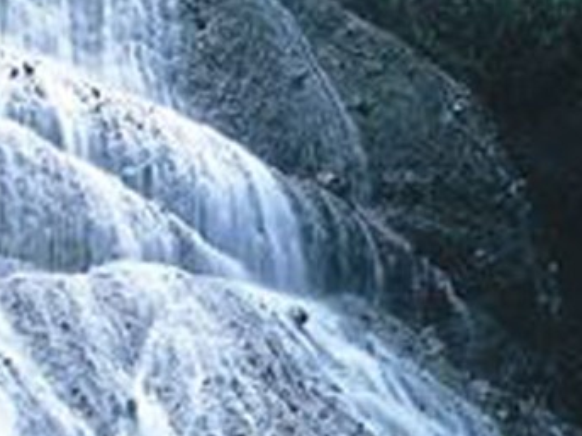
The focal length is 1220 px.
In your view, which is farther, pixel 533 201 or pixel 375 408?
pixel 533 201

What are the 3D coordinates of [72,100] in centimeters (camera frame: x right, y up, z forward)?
(-166, 88, 926)

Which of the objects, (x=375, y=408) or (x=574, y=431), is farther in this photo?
(x=574, y=431)

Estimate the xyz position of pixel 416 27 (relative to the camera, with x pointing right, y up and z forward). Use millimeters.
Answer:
(1404, 2127, 14090)

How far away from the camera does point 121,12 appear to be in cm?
1165

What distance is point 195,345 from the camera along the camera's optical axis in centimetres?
707

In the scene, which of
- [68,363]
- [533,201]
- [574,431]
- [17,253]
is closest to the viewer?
[68,363]

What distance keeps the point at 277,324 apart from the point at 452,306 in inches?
110

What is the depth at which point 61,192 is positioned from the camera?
8.05m

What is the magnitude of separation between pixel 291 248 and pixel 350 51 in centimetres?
360

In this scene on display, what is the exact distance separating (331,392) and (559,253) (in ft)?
17.2

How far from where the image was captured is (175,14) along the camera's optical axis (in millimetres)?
11853

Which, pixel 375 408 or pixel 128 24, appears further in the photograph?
pixel 128 24

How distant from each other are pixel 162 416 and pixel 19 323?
0.94 meters

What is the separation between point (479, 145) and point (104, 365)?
630cm

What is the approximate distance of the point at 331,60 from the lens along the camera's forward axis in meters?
12.3

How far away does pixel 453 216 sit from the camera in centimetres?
1113

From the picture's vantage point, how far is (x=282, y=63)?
11895 millimetres

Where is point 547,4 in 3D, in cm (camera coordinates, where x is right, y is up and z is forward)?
(254, 212, 1257)

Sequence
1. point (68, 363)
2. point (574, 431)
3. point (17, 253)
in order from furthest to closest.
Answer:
point (574, 431)
point (17, 253)
point (68, 363)

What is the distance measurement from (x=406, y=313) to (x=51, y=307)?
3.99m

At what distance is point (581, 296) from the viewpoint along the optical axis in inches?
475

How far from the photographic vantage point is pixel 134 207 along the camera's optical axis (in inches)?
334
